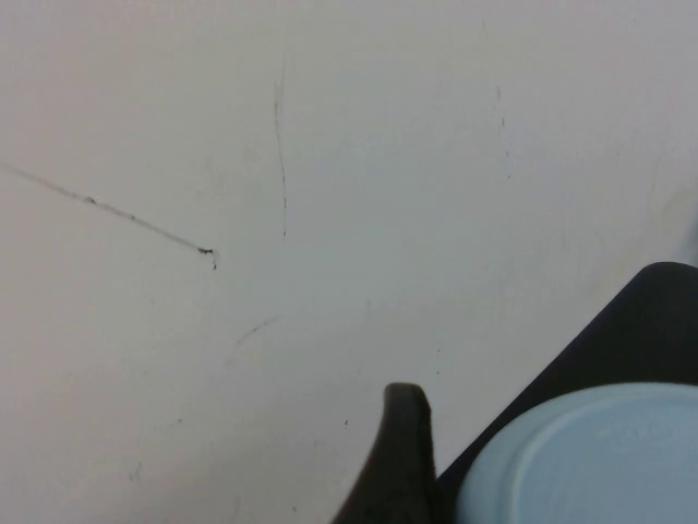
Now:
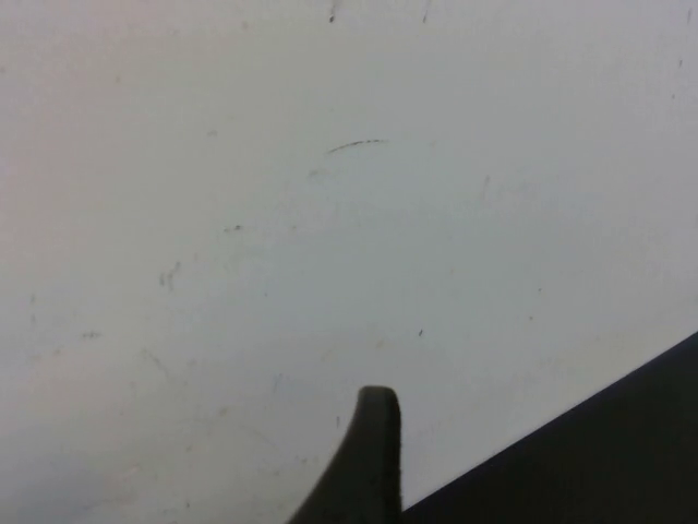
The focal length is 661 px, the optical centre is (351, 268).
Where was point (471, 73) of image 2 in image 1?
[335, 245]
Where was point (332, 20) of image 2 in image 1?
[215, 267]
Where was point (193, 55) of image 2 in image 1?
[117, 338]
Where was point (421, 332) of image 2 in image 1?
[347, 430]
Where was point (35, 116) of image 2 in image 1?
[14, 428]
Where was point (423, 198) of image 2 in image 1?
[321, 341]
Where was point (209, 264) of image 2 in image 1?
[163, 462]
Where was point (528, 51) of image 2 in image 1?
[377, 210]
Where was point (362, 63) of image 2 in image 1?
[247, 281]
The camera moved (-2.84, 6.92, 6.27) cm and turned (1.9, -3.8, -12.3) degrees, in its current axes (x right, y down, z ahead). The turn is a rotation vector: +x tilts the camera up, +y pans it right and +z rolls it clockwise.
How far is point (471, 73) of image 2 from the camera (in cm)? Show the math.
Same point in image 1: (335, 245)
Lens distortion: small
Corrected for the turn = (335, 245) rotated by (-1.9, 3.8, 12.3) degrees = (381, 269)
Disparity in y = 269 - 73 = 196 px
Pixels from centre = 269 - 268 = 1 px
Depth = (focal length × move down - pixels from centre × move ahead) / disparity = (661 × 6.92 - 1 × 6.27) / 196 = (4574.12 - 6.27) / 196 = 4567.85 / 196 = 23.3 cm
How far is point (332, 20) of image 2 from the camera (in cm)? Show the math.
Same point in image 1: (215, 267)
Lens distortion: small
Corrected for the turn = (215, 267) rotated by (-1.9, 3.8, 12.3) degrees = (261, 265)
Disparity in y = 265 - 20 = 245 px
Pixels from centre = 265 - 268 = -3 px
Depth = (focal length × move down - pixels from centre × move ahead) / disparity = (661 × 6.92 - (-3) × 6.27) / 245 = (4574.12 - (-18.81)) / 245 = 4592.93 / 245 = 18.7 cm
